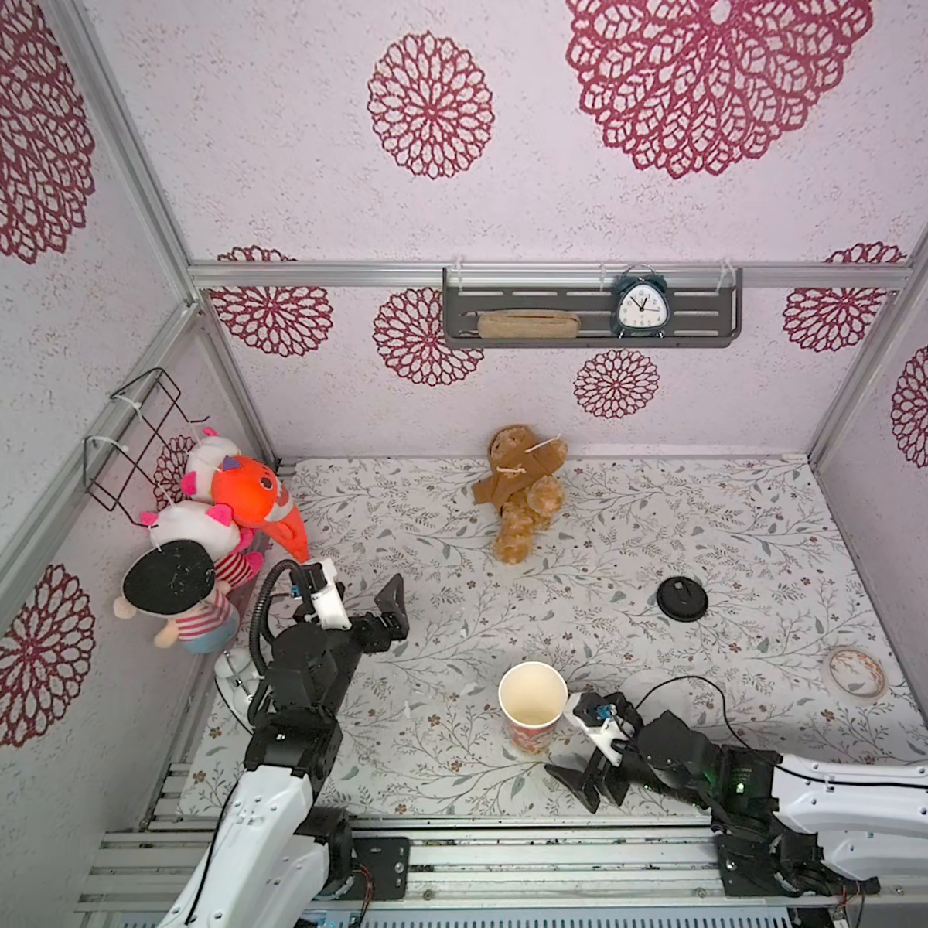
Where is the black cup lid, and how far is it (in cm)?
(681, 598), 100.7 cm
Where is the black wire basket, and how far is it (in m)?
(121, 465), 0.768 m
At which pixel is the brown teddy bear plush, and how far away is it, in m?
(522, 479), 1.091 m
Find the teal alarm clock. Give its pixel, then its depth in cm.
(642, 307), 91.6 cm
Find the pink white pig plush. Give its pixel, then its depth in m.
(195, 517), 0.858 m
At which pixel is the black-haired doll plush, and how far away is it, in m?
(180, 581), 0.784 m
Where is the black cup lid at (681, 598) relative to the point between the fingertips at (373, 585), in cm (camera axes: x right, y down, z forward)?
48.8, 4.9, 20.1
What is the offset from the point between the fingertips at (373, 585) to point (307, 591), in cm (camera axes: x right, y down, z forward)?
-3.9, -1.0, -14.8
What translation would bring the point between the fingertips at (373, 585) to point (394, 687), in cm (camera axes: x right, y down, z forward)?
0.5, 17.6, 11.1
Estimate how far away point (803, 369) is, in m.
1.12
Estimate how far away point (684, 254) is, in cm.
94.5
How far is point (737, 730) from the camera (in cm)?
87.4
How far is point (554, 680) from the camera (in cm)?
75.3
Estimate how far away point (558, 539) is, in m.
1.11
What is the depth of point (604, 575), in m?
1.05
